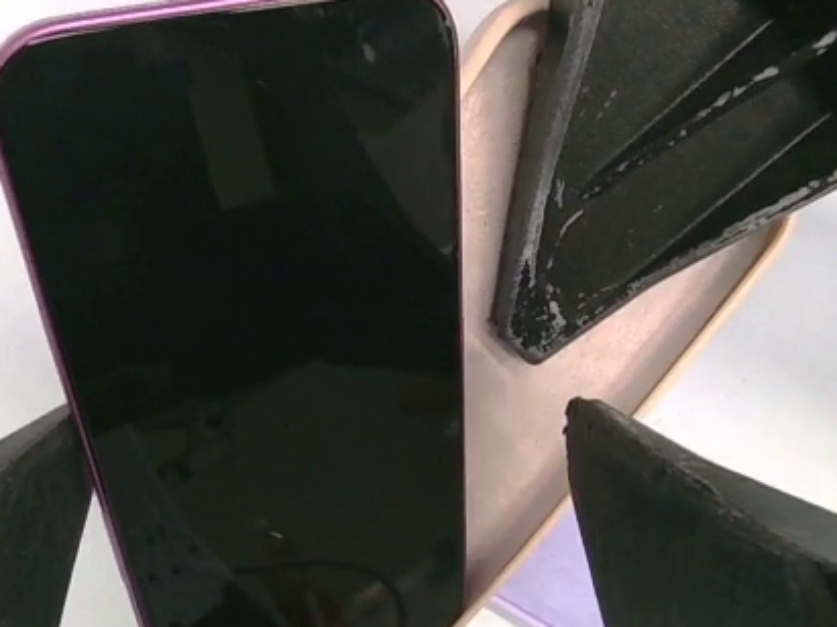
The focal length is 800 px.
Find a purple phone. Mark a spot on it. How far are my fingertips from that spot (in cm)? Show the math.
Where the fingertips would meet: pixel (329, 418), depth ≈ 14.9 cm
Purple phone: pixel (231, 165), depth ≈ 11.4 cm
Ahead = object depth − fingertip depth = 11.4 − 14.9 = -3.5 cm
Right of the fingertips ≈ -1.4 cm
Down from the fingertips ≈ -4.0 cm
Total distance = √(ahead² + right² + down²) = √((-3.5)² + (-1.4)² + (-4.0)²) = 5.5 cm
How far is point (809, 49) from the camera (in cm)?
12.5
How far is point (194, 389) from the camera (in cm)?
12.8
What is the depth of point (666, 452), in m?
0.114
